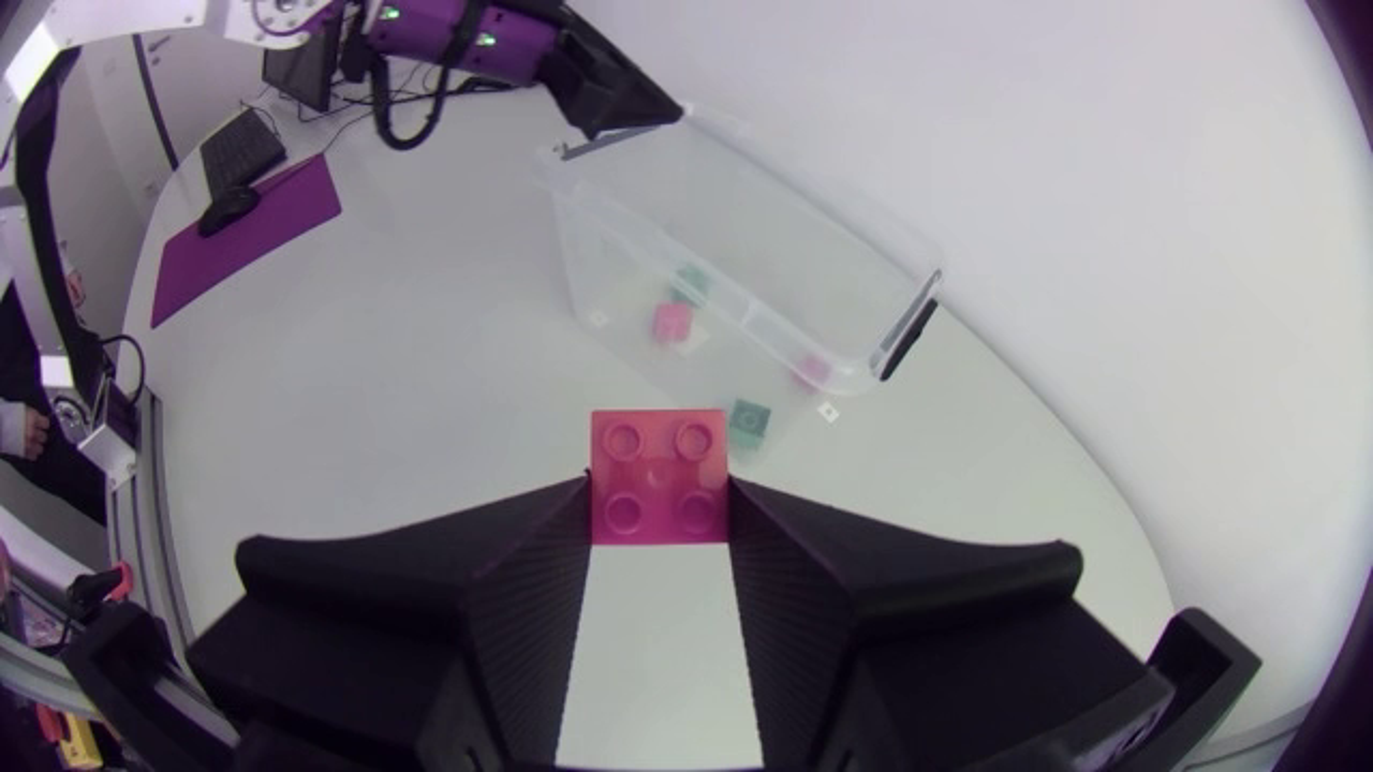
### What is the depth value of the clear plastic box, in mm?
490 millimeters

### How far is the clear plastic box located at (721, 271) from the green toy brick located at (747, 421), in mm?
181 millimeters

